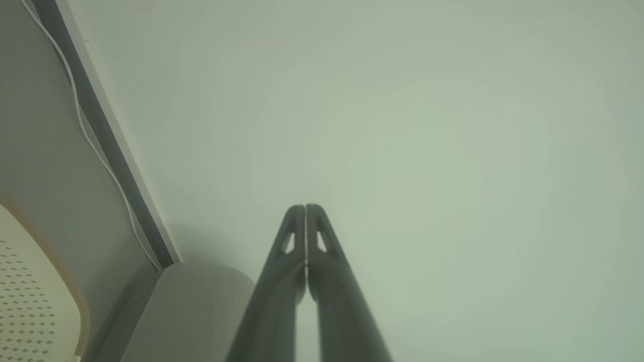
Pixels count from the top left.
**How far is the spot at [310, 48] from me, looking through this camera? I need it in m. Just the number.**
0.570

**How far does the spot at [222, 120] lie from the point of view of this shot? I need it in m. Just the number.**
0.648

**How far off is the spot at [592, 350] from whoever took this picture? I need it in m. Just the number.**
1.025

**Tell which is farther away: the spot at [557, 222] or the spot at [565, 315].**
spot at [565, 315]

